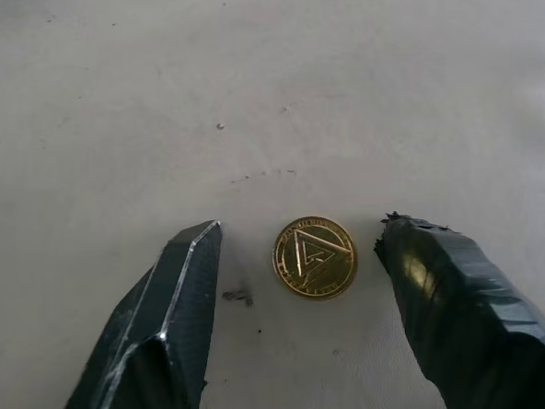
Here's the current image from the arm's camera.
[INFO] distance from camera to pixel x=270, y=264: 0.106 m
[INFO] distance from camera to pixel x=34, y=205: 0.117 m
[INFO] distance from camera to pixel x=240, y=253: 0.108 m
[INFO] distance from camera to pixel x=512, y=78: 0.126 m
